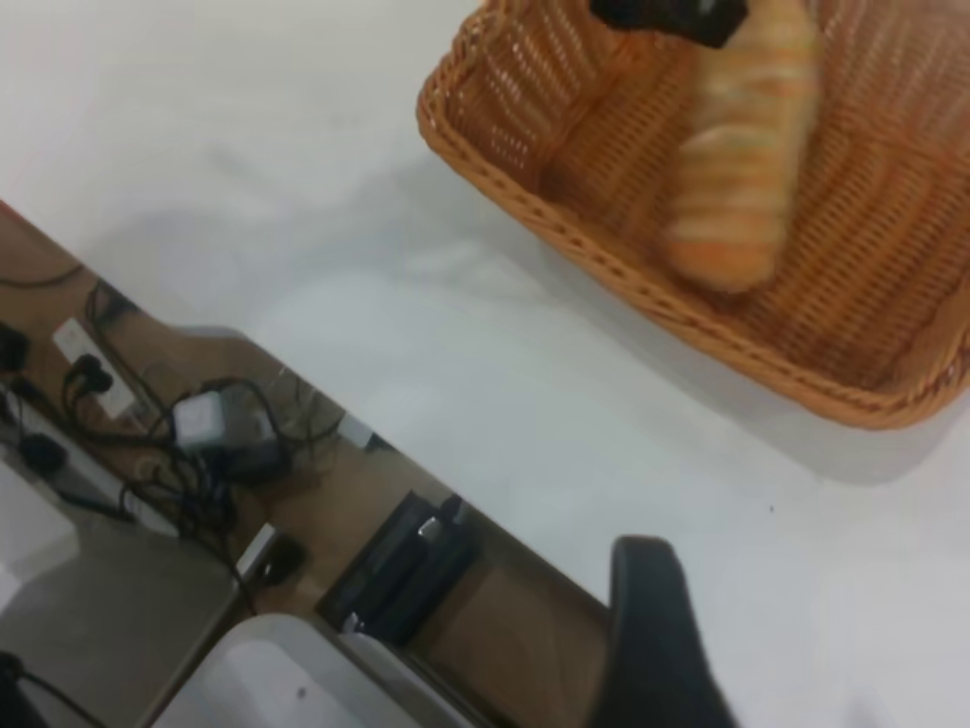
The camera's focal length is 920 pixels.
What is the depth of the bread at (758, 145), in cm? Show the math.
Actual size ~ 5.9 cm
Edges: (690, 131), (804, 155)
Size in the image = sqrt((804 - 690)**2 + (155 - 131)**2) = 116 px
Depth = focal length * actual size / size in the image = 920 * 5.9 / 116 = 46.8 cm
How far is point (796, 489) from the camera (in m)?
0.450
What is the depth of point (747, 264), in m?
0.441
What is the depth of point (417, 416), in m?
0.514
